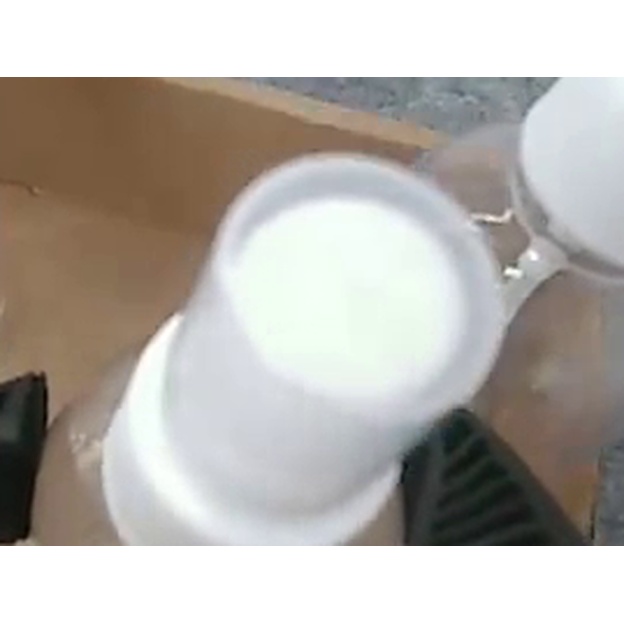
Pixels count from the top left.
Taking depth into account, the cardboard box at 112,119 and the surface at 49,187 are 0.030 meters apart.
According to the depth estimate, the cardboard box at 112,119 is 0.197 meters from the camera.
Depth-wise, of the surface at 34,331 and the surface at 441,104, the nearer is the surface at 34,331.
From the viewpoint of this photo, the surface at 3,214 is 0.218 meters away.
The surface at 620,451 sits 0.224 meters from the camera.
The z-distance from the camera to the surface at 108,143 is 0.203 meters.
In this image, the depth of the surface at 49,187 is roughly 0.219 meters.
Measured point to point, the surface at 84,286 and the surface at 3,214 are 0.024 meters apart.
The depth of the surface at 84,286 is 0.216 meters.
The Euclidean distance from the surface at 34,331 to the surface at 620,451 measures 0.121 meters.
